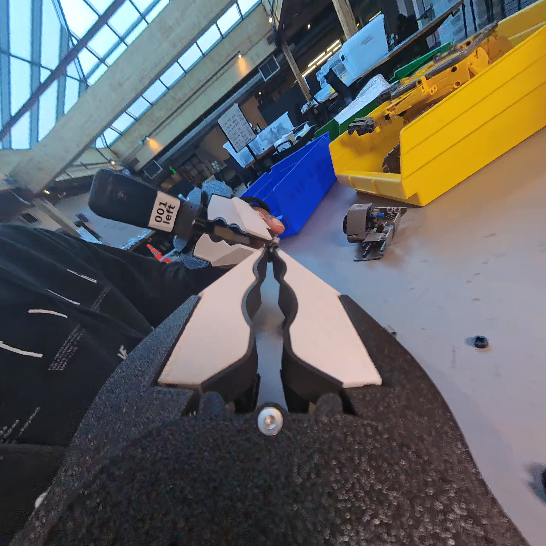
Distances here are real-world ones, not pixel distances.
The segment joining the spot at (129,294) and the spot at (432,304) has a length of 0.42 m.
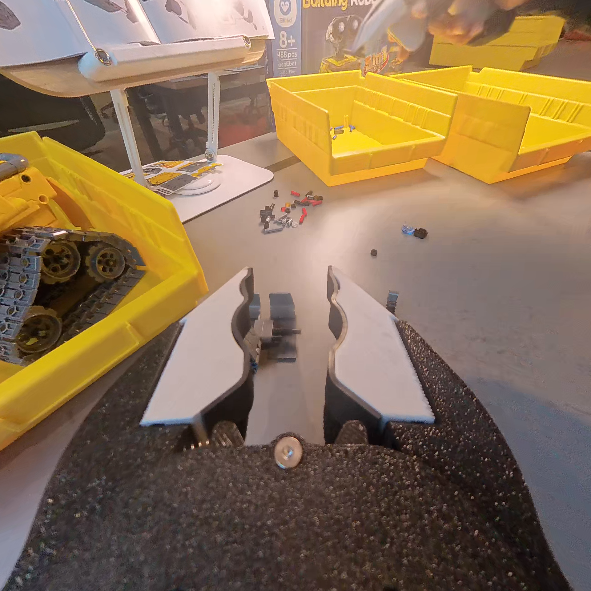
The segment joining the spot at (200,118) and the spot at (316,437) has a length of 2.80 m.
